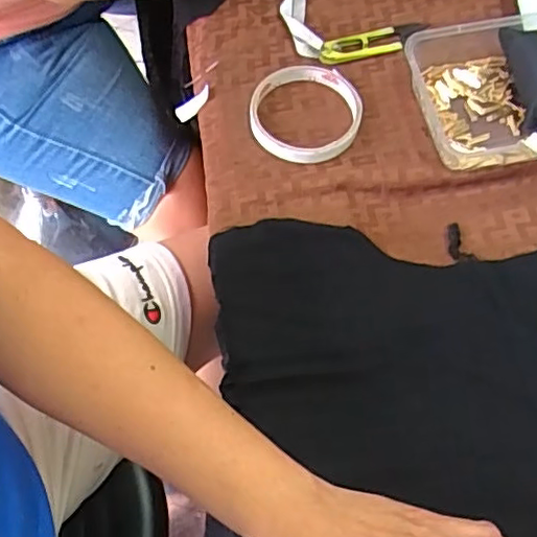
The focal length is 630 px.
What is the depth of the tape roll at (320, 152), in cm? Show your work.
Edges: (248, 114), (362, 114)
Actual size ~ 8.7 cm
Size in pixels = 362 - 248 = 114 px
Depth = focal length * actual size / size in pixels = 630 * 8.7 / 114 = 48.1 cm
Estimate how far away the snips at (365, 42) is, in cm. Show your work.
Edges: (321, 49), (428, 27)
Actual size ~ 8.9 cm
Size in pixels = sqrt((428 - 321)**2 + (49 - 27)**2) = 109 px
Depth = focal length * actual size / size in pixels = 630 * 8.9 / 109 = 51.4 cm
